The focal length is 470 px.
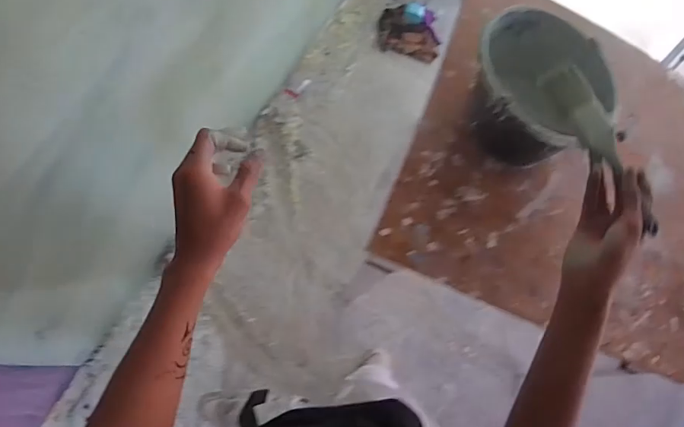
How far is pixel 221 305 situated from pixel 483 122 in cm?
100.6

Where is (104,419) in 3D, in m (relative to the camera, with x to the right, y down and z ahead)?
(-0.198, 0.187, 0.341)

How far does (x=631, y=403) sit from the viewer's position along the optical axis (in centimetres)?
155.4

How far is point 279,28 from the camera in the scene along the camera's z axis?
132.6 centimetres

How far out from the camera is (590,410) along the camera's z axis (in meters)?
1.547

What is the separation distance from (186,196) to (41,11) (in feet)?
1.347

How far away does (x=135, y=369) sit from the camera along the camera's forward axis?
368 mm

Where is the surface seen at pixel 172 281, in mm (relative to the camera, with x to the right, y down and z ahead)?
(-154, 65, 407)

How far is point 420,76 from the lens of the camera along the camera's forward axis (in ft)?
6.109

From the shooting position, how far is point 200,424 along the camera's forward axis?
54.78 inches

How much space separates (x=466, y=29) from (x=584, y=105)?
570mm

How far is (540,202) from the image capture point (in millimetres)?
856

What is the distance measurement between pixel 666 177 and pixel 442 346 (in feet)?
3.115

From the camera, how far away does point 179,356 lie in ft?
1.272

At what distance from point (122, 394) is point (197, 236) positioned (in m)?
0.161

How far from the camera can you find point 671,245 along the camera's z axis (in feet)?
2.835

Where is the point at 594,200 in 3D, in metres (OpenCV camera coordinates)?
(0.260, -0.006, 0.429)
